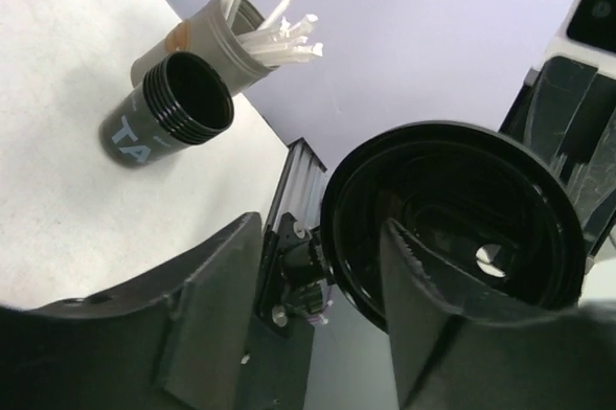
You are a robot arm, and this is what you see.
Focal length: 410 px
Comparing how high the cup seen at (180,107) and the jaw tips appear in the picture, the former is higher.
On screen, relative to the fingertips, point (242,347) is lower.
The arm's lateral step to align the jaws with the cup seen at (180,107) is 14 centimeters to the left.
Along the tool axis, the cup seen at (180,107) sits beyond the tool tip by 20 centimeters.
